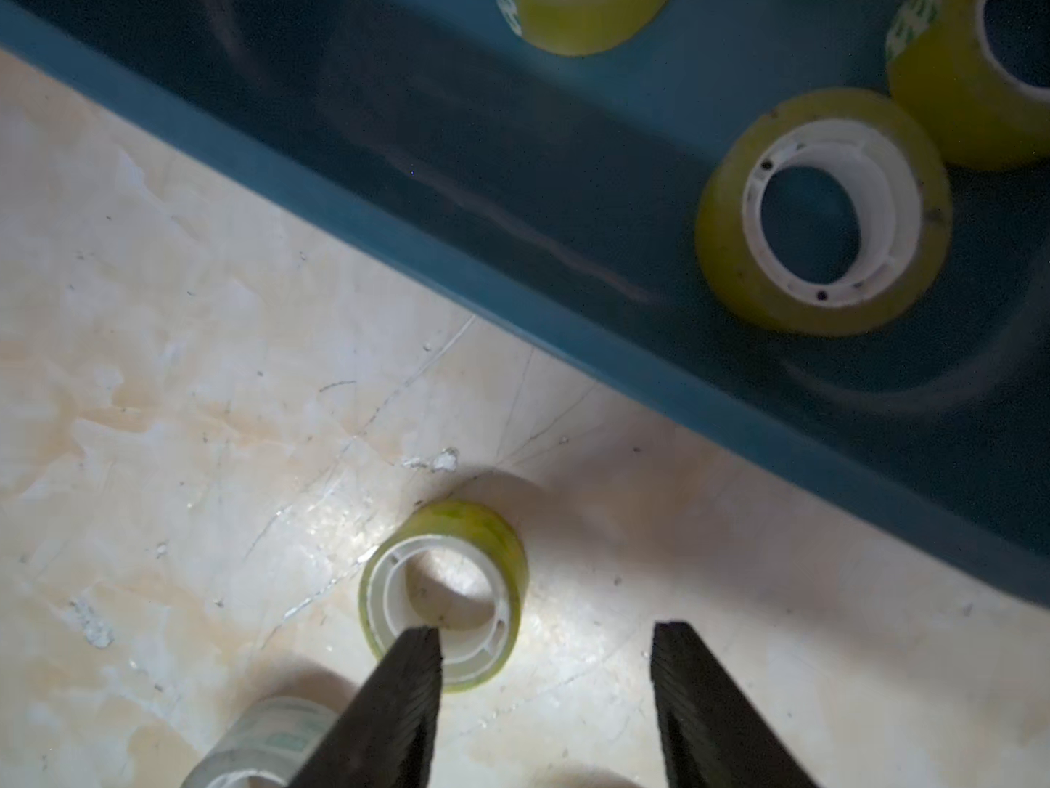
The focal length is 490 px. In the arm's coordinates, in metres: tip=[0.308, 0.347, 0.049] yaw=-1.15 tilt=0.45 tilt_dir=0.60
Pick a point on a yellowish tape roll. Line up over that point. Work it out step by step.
Yellowish tape roll: pixel (842, 131)
Where the gripper would land: (550, 583)
Offset right in the picture ≈ 0.063 m
Offset up in the picture ≈ 0.101 m
Picture right, in the arm's axes = (cos(yaw), sin(yaw)) = (cos(-1.15), sin(-1.15)) = (0.408, -0.913)
Picture up, in the arm's axes = (-sin(yaw), cos(yaw)) = (0.913, 0.408)
Move = offset right × picture right + offset up × picture up = 0.063 × (0.408, -0.913) + 0.101 × (0.913, 0.408) = (0.118, -0.016) m
Goal = tip + move = (0.308, 0.347) + (0.118, -0.016) = (0.426, 0.331) m
Distance to move = √(0.118² + (-0.016)²) = 0.119 m
Lined up already (within 0.02 m)? 0.119 ≥ 0.02, so no
